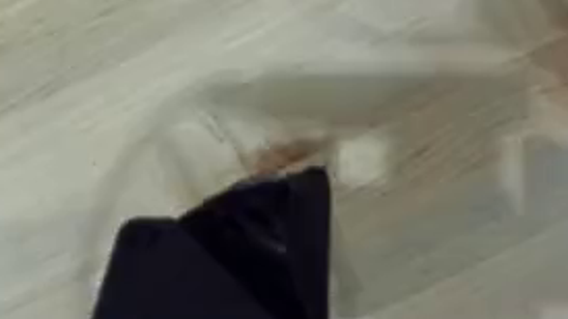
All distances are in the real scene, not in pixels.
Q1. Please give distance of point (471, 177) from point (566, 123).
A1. Approx. 0.060m.

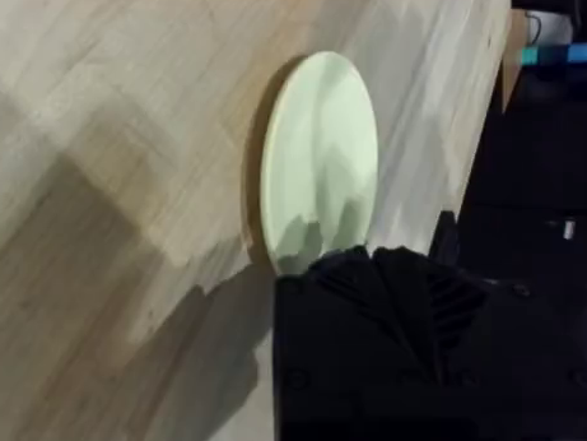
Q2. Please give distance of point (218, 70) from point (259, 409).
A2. Approx. 0.142m.

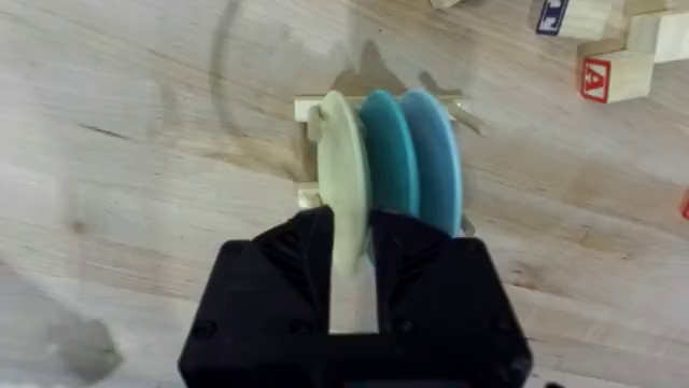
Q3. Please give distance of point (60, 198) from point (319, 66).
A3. Approx. 0.220m.

